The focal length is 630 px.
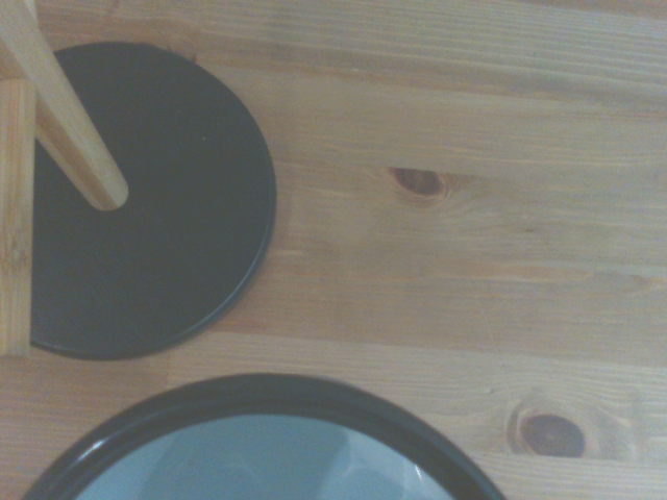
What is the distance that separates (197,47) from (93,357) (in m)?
0.169

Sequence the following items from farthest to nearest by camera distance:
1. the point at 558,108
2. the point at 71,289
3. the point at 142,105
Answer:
the point at 558,108 > the point at 142,105 > the point at 71,289

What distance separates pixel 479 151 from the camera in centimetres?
33.8

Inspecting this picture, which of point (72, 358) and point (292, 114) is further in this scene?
point (292, 114)

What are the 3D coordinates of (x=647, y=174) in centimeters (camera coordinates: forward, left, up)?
(34.4, -17.1, 4.5)

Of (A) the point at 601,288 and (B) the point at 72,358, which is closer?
(B) the point at 72,358

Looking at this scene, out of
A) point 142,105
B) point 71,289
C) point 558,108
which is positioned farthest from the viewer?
point 558,108

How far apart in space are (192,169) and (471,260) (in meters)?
0.148

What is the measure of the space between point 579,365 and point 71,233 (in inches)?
10.01

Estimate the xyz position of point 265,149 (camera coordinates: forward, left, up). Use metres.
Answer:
(0.319, 0.033, 0.055)

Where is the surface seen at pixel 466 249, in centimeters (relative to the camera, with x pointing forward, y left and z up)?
(32.5, -7.0, 0.4)

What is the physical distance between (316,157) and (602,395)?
186 mm

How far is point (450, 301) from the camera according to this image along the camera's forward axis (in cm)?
31.7

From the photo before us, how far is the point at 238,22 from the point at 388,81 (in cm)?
8.7

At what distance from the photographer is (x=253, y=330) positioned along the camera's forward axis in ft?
1.001

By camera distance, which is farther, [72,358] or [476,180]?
[476,180]

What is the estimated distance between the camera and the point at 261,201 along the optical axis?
0.311 metres

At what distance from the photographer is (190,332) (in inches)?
11.51

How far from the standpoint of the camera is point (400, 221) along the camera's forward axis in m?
0.325

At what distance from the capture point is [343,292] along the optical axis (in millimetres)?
314

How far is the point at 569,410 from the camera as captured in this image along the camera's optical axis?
1.018 ft

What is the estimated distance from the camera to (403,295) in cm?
31.6

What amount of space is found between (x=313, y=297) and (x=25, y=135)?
159mm
